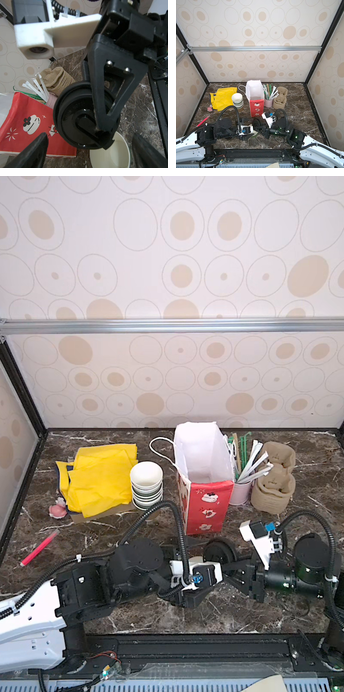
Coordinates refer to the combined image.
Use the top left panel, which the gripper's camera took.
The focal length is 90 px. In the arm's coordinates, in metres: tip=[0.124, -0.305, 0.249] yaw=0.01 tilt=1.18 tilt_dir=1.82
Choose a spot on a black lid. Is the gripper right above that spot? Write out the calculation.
Black lid: pixel (81, 116)
Spot straight below the gripper: (101, 141)
Offset right in the picture ≈ -0.010 m
Offset up in the picture ≈ 0.020 m
Picture right, in the arm's axes = (cos(yaw), sin(yaw)) = (cos(0.01), sin(0.01)) = (1.000, 0.010)
Picture up, in the arm's axes = (-sin(yaw), cos(yaw)) = (-0.010, 1.000)
Move = offset right × picture right + offset up × picture up = -0.010 × (1.000, 0.010) + 0.020 × (-0.010, 1.000) = (-0.010, 0.020) m
Goal = tip + move = (0.124, -0.305) + (-0.010, 0.020) = (0.114, -0.285) m
Length of the move = √((-0.010)² + 0.020²) = 0.022 m
Lined up (within 0.02 m)? 0.022 ≥ 0.02, so no
